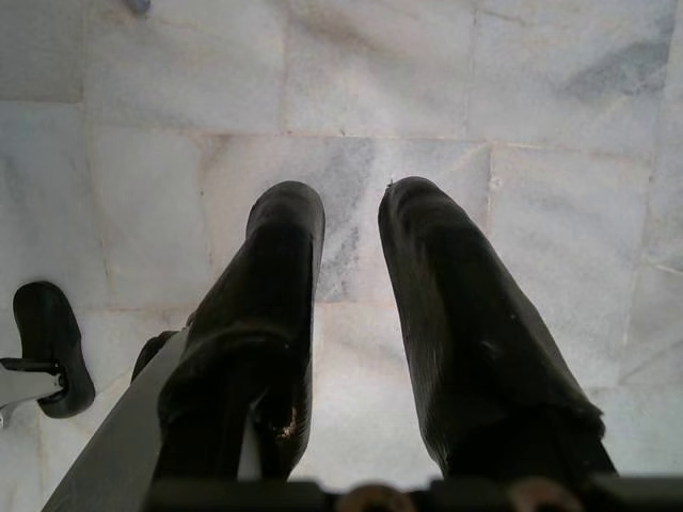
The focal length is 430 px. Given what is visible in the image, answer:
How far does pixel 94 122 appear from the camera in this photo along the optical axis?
60.6 centimetres

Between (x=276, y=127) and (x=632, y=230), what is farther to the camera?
(x=632, y=230)

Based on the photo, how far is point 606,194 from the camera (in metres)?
0.704

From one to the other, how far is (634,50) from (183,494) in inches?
34.00

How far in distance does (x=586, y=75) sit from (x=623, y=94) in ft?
0.229

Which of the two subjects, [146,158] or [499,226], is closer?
[146,158]

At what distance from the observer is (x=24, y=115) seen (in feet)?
1.954

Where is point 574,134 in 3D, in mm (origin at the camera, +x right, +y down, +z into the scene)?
(372, -181, 688)

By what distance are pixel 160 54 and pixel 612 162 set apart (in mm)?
709

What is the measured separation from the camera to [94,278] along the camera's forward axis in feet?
2.042

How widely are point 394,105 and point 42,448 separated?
728 millimetres

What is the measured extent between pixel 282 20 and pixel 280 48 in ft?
0.131

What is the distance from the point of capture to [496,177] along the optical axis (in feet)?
2.235

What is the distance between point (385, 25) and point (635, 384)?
725 millimetres

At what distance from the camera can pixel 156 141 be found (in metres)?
0.617

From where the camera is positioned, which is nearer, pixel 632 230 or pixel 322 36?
pixel 322 36

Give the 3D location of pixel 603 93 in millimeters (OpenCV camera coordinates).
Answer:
(417, -246, 687)

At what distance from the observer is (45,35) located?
594 mm

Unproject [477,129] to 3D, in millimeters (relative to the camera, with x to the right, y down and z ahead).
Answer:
(212, -184, 670)

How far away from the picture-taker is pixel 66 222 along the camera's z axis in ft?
2.007

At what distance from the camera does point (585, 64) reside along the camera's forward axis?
2.233ft
